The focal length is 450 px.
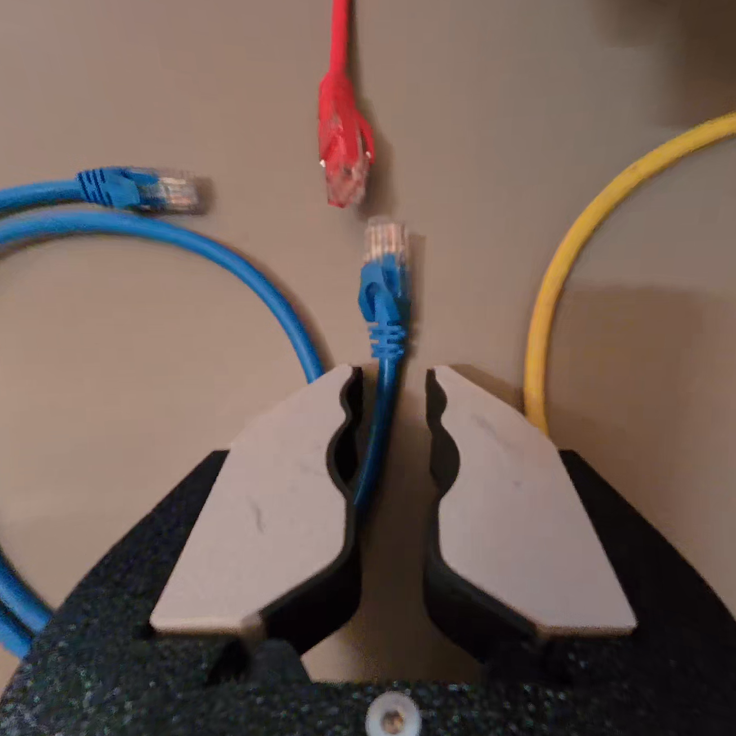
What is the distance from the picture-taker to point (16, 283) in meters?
0.172

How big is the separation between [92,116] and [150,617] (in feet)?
0.579

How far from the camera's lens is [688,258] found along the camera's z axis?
0.136 meters

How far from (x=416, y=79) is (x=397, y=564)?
15.7cm

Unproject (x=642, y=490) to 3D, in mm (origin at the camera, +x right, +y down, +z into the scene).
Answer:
(84, 38, 130)

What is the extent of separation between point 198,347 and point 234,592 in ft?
0.355

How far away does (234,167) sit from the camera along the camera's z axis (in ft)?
0.537

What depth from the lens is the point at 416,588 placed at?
13.8cm

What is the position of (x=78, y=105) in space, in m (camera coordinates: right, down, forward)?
(-0.100, -0.089, 0.175)

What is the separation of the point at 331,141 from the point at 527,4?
7.9cm

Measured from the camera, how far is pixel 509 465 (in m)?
0.086

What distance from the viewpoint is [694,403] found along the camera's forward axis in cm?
13.1

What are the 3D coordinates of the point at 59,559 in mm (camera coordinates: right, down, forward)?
(-106, 67, 158)

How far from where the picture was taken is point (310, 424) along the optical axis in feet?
0.331

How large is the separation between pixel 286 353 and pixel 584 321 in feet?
0.314

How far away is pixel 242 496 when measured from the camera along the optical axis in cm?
8.2

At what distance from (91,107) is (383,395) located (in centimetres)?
14.4

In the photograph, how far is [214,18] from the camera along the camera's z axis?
0.170 meters
